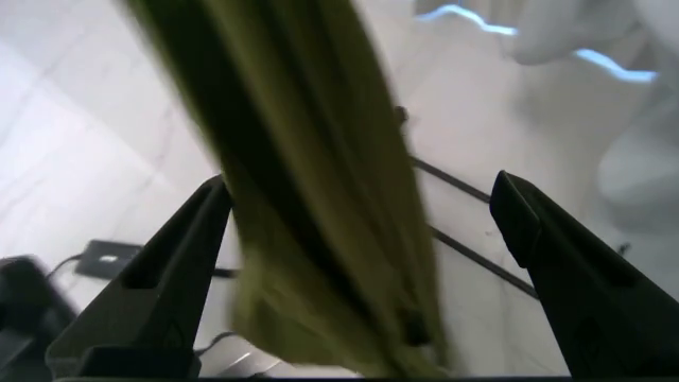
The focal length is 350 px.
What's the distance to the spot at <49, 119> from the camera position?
1272 mm
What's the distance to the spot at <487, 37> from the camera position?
1089 mm
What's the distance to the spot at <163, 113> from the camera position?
1212 mm
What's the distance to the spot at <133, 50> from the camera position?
1441 mm
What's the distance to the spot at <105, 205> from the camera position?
1011 mm
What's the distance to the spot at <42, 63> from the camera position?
1494 mm
